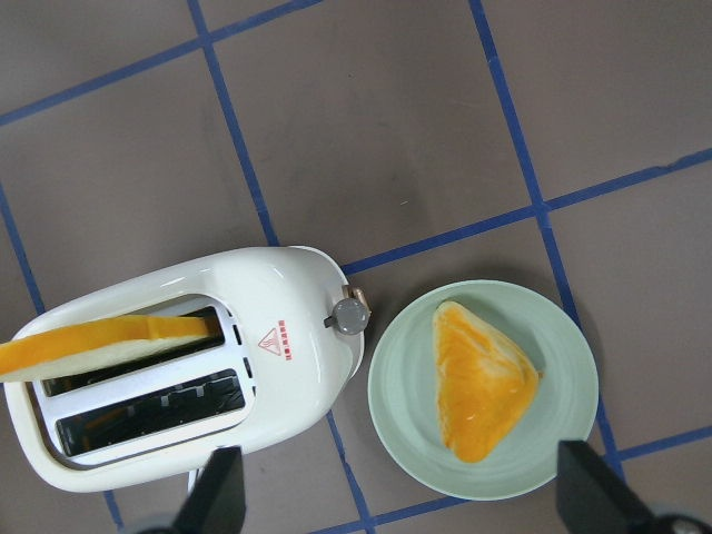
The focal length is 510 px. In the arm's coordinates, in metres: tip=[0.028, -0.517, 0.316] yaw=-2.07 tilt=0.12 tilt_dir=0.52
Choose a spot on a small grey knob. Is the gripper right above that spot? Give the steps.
Small grey knob: at (349, 314)
Where the gripper would land: (406, 320)
Offset right in the picture ≈ -0.036 m
Offset up in the picture ≈ 0.022 m
Picture right, in the arm's axes = (cos(yaw), sin(yaw)) = (cos(-2.07), sin(-2.07)) = (-0.479, -0.878)
Picture up, in the arm's axes = (-sin(yaw), cos(yaw)) = (0.878, -0.479)
Move = offset right × picture right + offset up × picture up = -0.036 × (-0.479, -0.878) + 0.022 × (0.878, -0.479) = (0.037, 0.021) m
Target = tip + move = (0.028, -0.517) + (0.037, 0.021) = (0.065, -0.496) m
Distance to move = √(0.037² + 0.021²) = 0.043 m
Lined up (within 0.02 m)? 0.043 ≥ 0.02, so no
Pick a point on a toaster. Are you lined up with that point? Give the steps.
Toaster: at (145, 419)
Where the gripper would land: (406, 320)
Offset right in the picture ≈ -0.182 m
Offset up in the picture ≈ -0.053 m
Picture right, in the arm's axes = (cos(yaw), sin(yaw)) = (cos(-2.07), sin(-2.07)) = (-0.479, -0.878)
Picture up, in the arm's axes = (-sin(yaw), cos(yaw)) = (0.878, -0.479)
Move = offset right × picture right + offset up × picture up = -0.182 × (-0.479, -0.878) + (-0.053) × (0.878, -0.479) = (0.041, 0.185) m
Target = tip + move = (0.028, -0.517) + (0.041, 0.185) = (0.069, -0.332) m
Distance to move = √(0.041² + 0.185²) = 0.189 m
Lined up (within 0.02 m)? 0.189 ≥ 0.02, so no
